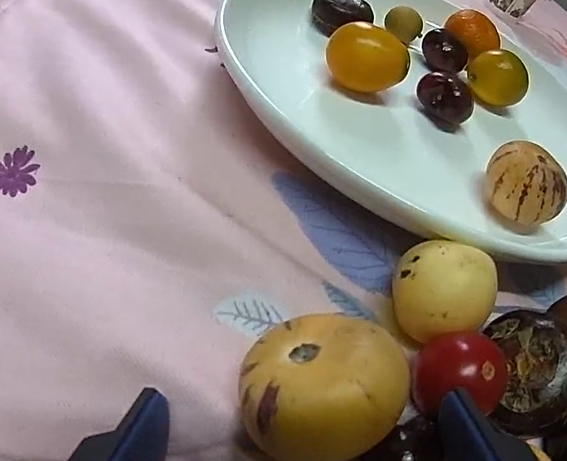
Input: From the camera's point of view, is pixel [298, 191] or pixel [356, 363] farther away? Answer in JSON.
Output: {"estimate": "pixel [298, 191]"}
Input: Tell me the distance between the camera and the big yellow fruit. Use cm. Answer in JSON.
Output: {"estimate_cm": 9.7}
Input: What distance separates pixel [243, 164] from the camera in cm? Answer in JSON.
Output: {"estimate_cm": 18.3}
